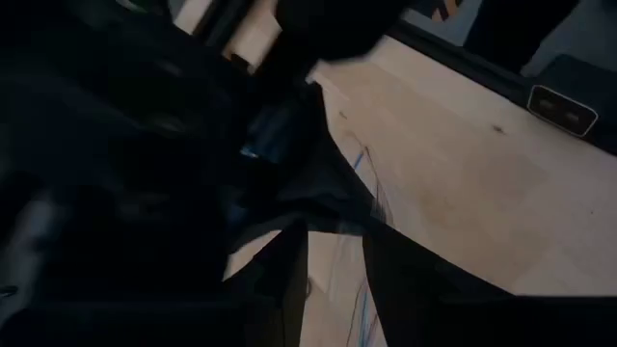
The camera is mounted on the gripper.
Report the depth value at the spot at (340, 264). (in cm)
31.6cm
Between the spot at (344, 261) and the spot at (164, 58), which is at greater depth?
the spot at (344, 261)
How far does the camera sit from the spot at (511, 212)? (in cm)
24.5cm
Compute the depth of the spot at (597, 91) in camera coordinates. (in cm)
18.8cm
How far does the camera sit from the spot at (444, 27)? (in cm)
30.2cm
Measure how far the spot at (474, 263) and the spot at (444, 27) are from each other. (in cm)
22.2cm
